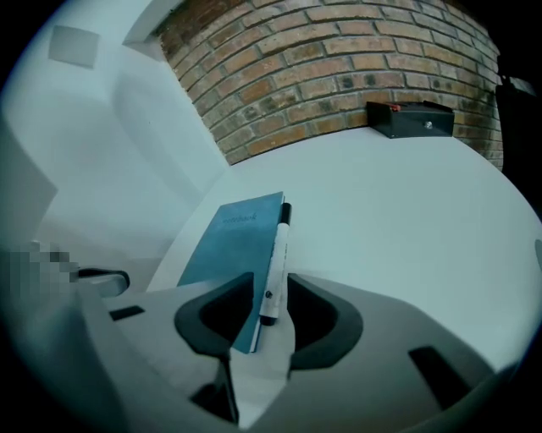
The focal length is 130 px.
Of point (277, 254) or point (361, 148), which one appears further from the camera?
point (361, 148)

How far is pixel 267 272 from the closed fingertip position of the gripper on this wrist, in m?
0.029

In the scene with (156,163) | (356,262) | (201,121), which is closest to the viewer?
(356,262)

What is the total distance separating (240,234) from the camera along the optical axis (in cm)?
18.2

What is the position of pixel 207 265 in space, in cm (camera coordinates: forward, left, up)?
(16.4, 9.0, -7.5)

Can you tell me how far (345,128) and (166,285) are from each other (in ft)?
2.059

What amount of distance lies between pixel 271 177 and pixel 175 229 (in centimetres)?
29.9

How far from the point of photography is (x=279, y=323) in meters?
0.095

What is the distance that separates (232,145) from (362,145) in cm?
44.2

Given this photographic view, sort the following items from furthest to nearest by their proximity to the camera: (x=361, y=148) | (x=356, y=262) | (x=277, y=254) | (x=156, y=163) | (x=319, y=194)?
(x=156, y=163), (x=361, y=148), (x=319, y=194), (x=277, y=254), (x=356, y=262)

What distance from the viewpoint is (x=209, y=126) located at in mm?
413

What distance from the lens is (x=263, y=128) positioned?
400 mm

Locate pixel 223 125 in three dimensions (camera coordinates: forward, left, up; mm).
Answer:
(407, 176, 328)

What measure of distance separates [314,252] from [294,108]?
0.429 m

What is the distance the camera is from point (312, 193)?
0.646 feet

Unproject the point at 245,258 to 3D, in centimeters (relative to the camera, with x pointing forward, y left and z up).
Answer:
(15.0, 3.1, -5.5)

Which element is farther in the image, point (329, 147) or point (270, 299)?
point (329, 147)

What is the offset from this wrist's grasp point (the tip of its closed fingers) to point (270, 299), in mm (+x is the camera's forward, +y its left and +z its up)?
(7, -7, -33)

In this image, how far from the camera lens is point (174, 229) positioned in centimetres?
30.7

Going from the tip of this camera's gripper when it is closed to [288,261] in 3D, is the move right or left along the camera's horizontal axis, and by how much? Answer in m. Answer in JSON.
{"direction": "right", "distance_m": 0.027}

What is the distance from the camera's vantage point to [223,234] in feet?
0.655

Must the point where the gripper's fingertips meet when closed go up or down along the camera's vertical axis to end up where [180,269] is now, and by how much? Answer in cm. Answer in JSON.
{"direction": "down", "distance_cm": 4.9}

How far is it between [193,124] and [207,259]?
47.6 cm

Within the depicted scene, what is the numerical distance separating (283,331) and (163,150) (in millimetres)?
471

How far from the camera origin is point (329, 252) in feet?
0.410

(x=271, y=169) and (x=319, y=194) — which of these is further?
(x=271, y=169)

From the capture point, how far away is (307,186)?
0.213 meters
